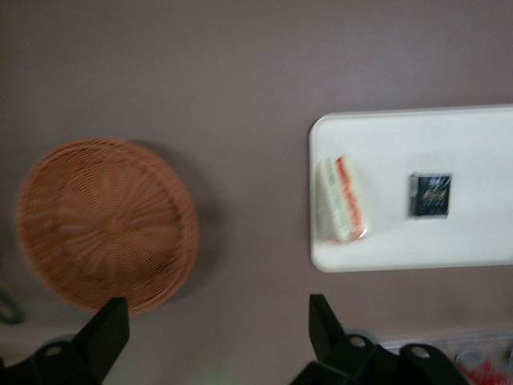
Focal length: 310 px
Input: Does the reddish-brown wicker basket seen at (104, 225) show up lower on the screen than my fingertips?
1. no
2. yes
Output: 1
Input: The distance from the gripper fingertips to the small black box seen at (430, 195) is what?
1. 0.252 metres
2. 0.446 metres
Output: 2
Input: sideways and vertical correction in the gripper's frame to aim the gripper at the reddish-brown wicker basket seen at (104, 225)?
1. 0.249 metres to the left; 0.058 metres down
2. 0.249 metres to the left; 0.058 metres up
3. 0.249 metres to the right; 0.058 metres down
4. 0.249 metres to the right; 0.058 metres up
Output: 1
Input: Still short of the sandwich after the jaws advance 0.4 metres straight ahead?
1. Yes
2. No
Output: 2
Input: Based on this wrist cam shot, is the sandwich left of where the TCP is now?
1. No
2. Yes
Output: 1
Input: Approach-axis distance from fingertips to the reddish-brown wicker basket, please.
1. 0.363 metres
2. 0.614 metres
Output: 1
